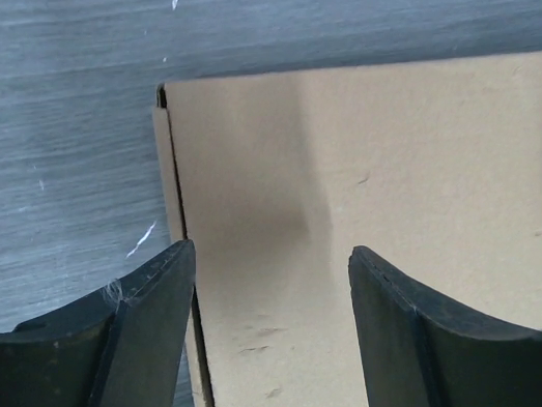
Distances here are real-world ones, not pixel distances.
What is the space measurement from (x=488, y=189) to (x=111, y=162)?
18.8 centimetres

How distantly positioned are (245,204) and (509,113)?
5.30 inches

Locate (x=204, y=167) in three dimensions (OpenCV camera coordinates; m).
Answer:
(-0.027, -0.015, 0.167)

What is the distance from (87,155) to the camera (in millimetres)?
205

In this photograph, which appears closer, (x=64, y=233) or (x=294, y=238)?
(x=294, y=238)

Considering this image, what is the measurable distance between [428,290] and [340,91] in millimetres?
103

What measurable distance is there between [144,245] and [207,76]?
0.316ft

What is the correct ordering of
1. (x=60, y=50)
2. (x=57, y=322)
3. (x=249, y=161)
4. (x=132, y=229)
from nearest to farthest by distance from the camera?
1. (x=57, y=322)
2. (x=249, y=161)
3. (x=60, y=50)
4. (x=132, y=229)

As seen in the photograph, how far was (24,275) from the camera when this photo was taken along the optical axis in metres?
0.209

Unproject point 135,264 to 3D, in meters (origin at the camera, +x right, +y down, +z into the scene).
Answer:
(-0.074, 0.033, 0.221)

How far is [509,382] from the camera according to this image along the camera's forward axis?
0.052 m

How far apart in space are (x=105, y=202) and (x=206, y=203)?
7.3cm

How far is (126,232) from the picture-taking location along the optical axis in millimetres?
217

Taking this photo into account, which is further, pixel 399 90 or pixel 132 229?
pixel 132 229

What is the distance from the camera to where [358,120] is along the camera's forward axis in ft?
0.581

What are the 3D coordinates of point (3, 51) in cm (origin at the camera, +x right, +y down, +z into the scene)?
(-12.5, -7.1, 18.7)

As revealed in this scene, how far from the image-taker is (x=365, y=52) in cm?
22.7

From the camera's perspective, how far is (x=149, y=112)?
0.208 meters

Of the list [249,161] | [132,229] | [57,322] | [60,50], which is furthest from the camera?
[132,229]

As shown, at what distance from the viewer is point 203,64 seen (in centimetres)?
20.9

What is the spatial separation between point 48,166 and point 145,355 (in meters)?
0.144

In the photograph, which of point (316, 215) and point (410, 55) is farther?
point (410, 55)

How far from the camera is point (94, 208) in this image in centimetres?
21.1
